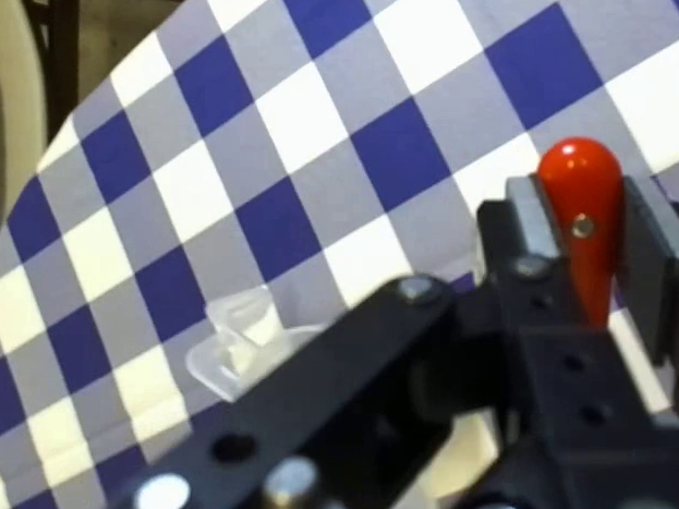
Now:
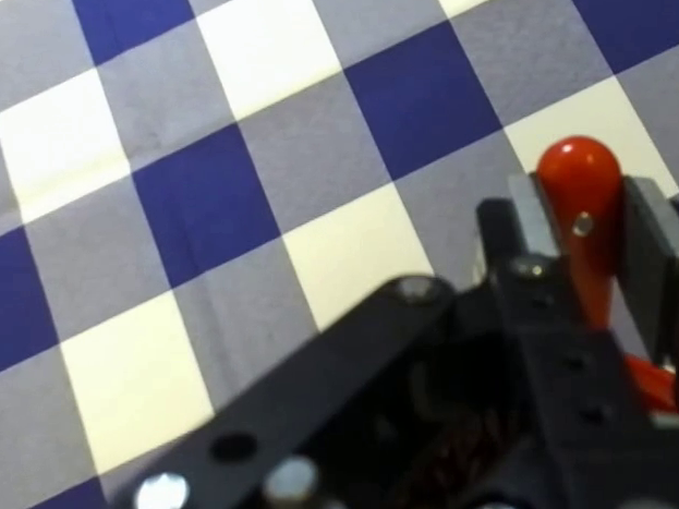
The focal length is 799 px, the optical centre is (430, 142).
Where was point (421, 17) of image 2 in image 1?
out of view
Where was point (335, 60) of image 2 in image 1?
out of view
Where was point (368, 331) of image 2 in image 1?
on the gripper
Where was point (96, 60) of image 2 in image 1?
[526, 128]
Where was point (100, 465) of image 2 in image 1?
hidden
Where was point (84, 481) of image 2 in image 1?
hidden
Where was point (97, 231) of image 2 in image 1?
hidden
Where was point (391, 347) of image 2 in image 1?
on the gripper
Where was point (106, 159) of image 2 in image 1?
hidden
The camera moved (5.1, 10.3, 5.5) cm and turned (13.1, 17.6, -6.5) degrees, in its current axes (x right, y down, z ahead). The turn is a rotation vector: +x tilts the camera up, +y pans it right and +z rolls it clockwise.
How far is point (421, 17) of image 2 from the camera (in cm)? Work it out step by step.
In image 1: out of view, so can't triangulate
Estimated depth: about 28.1 cm
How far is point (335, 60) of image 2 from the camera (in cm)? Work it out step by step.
In image 1: out of view, so can't triangulate
Estimated depth: about 28.0 cm
